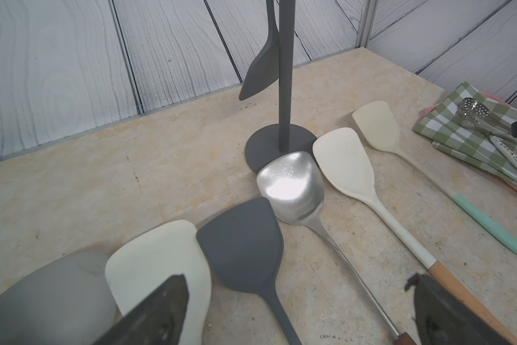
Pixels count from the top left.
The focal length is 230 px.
**In this wrist-cam shot, is the grey spatula located at (241, 242) right of the fingers? True or false?**
False

**How far ahead of the fingertips, in the direction they point, is the grey spatula located at (241, 242)?**
Approximately 13.3 centimeters.

